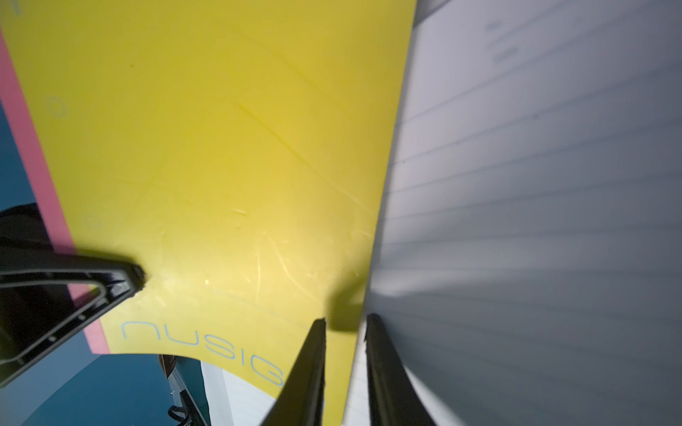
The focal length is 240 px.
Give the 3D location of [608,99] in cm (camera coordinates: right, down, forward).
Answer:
(5.1, -1.9, 4.5)

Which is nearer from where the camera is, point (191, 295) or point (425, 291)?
point (425, 291)

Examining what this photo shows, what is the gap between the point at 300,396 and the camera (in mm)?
65

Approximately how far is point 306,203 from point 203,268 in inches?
2.46

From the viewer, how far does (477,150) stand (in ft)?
0.200

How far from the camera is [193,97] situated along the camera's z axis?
8.5 cm

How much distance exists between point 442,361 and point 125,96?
5.74 inches

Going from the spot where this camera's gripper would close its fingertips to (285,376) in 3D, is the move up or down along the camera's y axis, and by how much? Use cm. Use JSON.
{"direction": "down", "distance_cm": 2.9}

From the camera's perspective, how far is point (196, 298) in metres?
0.118

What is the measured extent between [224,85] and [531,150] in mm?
91

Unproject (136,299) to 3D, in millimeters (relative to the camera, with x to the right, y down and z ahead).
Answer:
(-107, 46, 126)

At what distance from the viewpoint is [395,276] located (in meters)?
0.086

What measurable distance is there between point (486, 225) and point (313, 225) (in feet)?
0.182

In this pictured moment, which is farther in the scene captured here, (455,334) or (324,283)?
(324,283)

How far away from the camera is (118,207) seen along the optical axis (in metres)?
0.107

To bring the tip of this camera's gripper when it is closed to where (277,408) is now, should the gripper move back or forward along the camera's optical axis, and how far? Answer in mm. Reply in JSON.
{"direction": "back", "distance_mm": 34}

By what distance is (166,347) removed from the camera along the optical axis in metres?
0.138

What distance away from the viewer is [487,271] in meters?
0.065

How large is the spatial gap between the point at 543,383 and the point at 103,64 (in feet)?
0.557

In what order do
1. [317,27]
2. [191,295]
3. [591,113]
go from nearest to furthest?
1. [591,113]
2. [317,27]
3. [191,295]

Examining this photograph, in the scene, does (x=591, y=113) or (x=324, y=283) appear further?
(x=324, y=283)

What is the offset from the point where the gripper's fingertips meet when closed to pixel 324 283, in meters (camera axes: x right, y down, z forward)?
(-0.007, -0.022, 0.001)

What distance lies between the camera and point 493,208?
0.201 feet

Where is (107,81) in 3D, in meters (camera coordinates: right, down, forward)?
(-0.088, -0.043, 0.090)

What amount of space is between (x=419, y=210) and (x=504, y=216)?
2.2cm

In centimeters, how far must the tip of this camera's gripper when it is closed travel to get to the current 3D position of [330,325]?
0.8

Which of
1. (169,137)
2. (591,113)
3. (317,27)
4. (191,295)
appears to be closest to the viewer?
(591,113)
